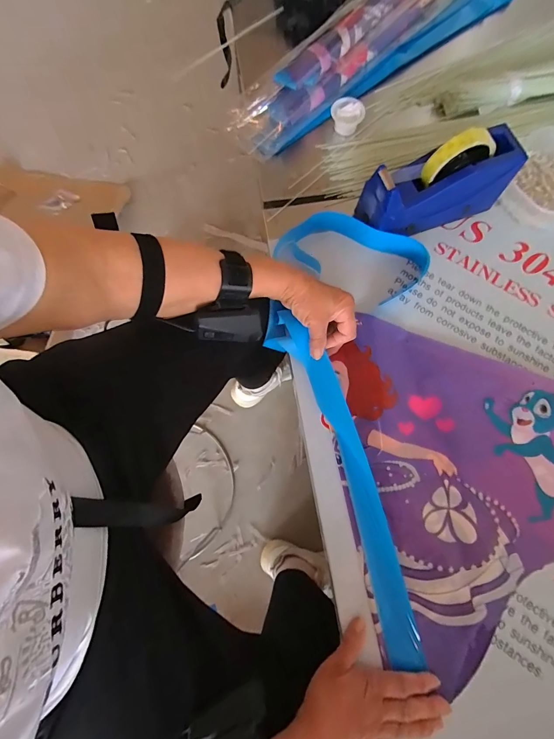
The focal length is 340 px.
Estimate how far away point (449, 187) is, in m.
0.432
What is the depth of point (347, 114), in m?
0.535
